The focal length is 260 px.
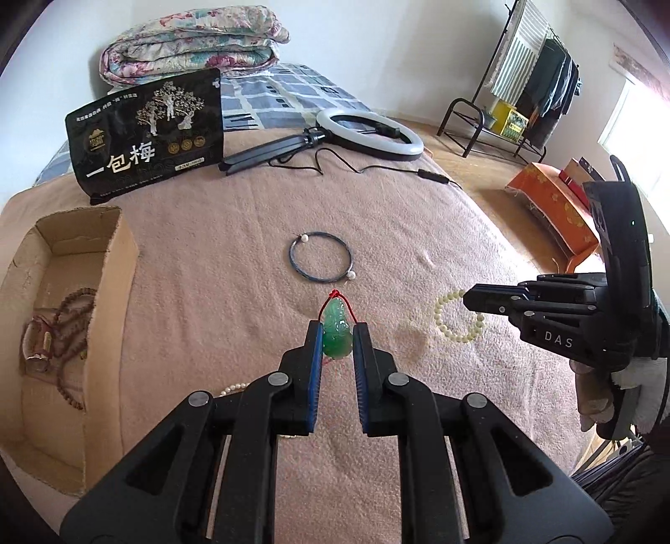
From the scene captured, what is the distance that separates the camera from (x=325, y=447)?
16.3cm

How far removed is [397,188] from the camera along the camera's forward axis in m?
0.41

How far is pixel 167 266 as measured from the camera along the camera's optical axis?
0.23 m

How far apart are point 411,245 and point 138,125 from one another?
408mm

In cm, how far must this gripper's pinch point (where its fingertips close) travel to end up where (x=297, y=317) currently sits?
10.8

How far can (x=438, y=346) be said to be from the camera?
0.24 m

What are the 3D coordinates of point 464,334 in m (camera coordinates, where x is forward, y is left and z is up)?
(0.259, -0.145, -0.080)

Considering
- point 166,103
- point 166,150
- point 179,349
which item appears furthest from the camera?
point 166,150

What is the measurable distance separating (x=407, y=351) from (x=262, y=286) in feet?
0.50

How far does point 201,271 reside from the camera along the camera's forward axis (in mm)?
234

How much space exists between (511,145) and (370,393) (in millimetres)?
3122

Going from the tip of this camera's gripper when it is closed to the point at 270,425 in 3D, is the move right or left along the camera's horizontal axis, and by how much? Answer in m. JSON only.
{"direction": "left", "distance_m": 0.018}

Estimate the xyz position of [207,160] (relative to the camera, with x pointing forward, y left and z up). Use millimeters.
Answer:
(333, 194, 155)

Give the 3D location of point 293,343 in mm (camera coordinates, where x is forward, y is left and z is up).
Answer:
(213, 36, -69)

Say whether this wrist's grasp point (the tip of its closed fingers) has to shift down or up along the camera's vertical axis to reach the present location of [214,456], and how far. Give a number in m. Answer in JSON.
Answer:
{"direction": "down", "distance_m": 0.021}

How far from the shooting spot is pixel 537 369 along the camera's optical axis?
0.802 ft

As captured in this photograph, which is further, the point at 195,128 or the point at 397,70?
the point at 397,70

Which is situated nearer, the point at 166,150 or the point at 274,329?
the point at 274,329

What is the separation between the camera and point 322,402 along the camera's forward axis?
7.34 inches

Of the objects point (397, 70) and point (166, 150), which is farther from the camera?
point (397, 70)

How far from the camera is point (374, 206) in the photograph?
0.36 m

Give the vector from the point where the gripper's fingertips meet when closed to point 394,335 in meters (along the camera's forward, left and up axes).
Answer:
(0.109, -0.057, -0.036)

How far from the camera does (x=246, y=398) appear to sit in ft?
0.22

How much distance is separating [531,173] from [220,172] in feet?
5.44

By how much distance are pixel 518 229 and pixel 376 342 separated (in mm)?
1333

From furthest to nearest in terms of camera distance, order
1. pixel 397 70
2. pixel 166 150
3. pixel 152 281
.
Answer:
pixel 397 70
pixel 166 150
pixel 152 281

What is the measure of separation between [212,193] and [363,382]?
315 millimetres
